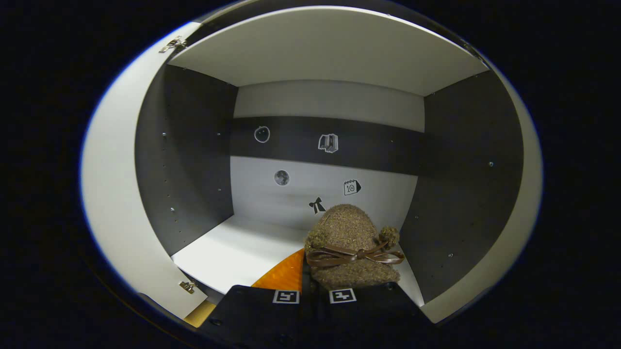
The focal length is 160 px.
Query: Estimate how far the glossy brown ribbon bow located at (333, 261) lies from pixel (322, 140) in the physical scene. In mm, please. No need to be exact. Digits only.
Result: 293
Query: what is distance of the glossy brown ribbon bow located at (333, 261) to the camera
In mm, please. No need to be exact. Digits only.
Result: 91
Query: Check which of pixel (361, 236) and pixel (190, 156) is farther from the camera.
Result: pixel (190, 156)
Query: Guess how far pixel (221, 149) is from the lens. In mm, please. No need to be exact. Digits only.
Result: 341
